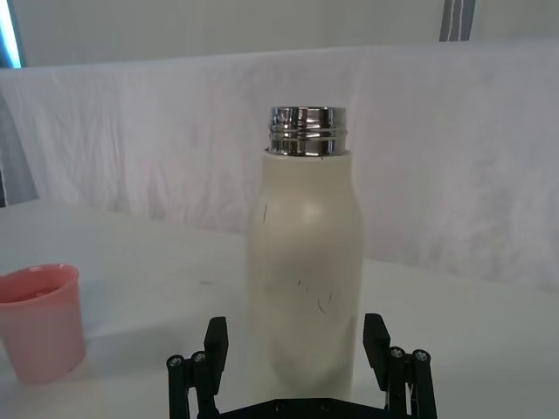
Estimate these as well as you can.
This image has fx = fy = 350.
The depth offset of the spot at (462, 54) relative to the spot at (63, 371) is 15.4 cm.
Checking the spot at (47, 212) against the thermos at (303, 270), the one with less depth is the thermos at (303, 270).
A straight line from the spot at (155, 130) to the thermos at (303, 270) would be 62.8 cm long.
